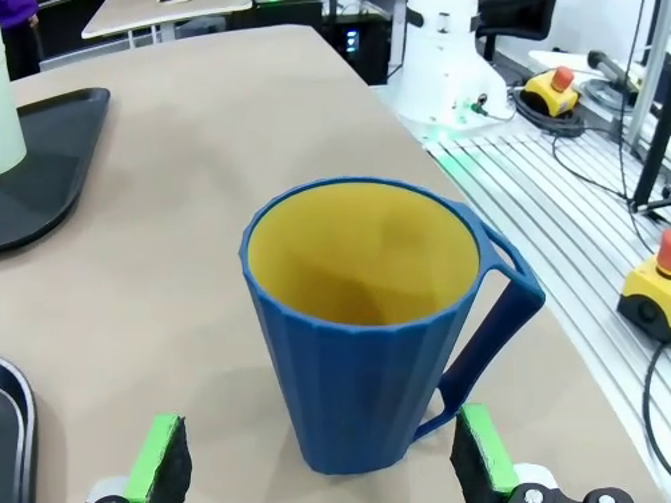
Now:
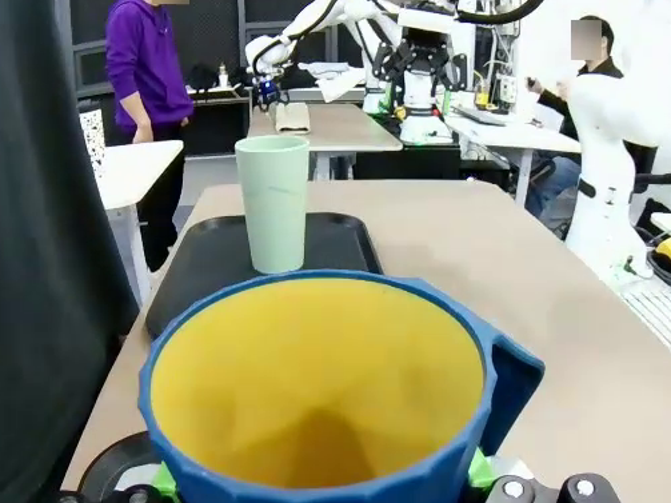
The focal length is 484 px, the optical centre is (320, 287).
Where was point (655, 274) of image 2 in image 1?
[522, 115]
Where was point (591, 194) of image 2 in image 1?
[419, 22]
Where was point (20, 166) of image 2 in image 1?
out of view
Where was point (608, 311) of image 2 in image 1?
[390, 159]
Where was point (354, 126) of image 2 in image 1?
out of view
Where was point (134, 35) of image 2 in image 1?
out of view
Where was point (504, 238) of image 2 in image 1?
[284, 82]
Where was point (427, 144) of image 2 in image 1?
[282, 0]
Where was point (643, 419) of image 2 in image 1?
hidden
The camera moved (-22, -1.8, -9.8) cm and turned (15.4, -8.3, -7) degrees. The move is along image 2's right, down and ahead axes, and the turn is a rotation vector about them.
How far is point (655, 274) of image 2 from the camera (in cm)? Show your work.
Match in image 1: (522, 115)
Lens distortion: too large to triangulate
Depth by eye ≈ 86.4 cm
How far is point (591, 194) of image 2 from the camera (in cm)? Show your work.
Match in image 1: (419, 22)
Lens distortion: too large to triangulate
Depth by eye ≈ 79.6 cm
